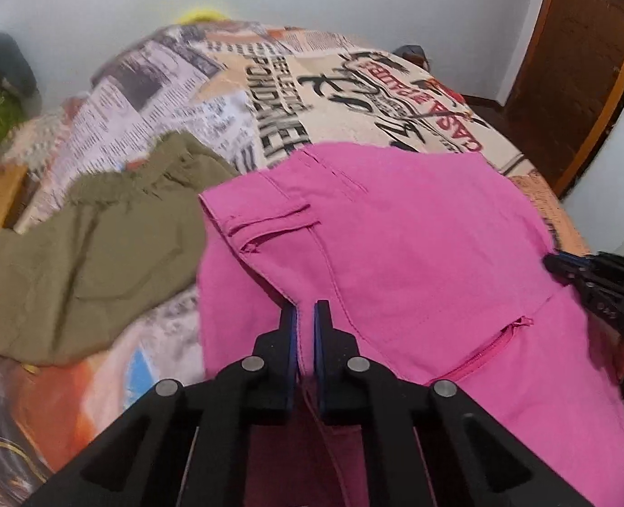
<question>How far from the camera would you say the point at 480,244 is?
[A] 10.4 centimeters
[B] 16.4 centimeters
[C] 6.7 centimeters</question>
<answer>[B] 16.4 centimeters</answer>
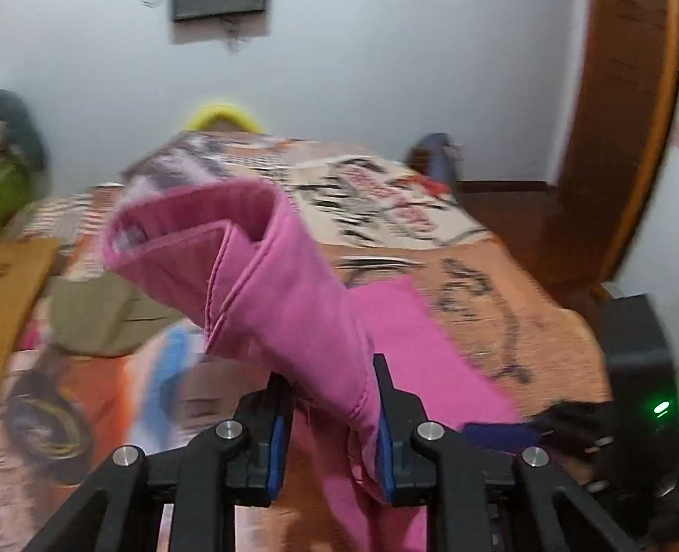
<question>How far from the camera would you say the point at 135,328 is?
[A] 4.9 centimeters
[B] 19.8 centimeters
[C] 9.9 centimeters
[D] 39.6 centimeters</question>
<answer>[D] 39.6 centimeters</answer>
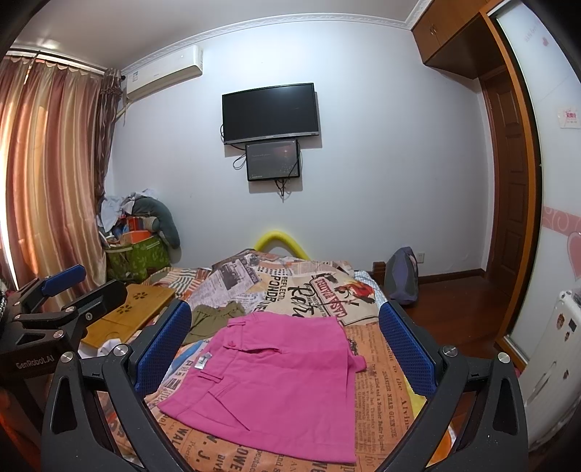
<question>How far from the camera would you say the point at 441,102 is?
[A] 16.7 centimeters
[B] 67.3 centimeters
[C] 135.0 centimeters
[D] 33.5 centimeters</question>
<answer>[C] 135.0 centimeters</answer>
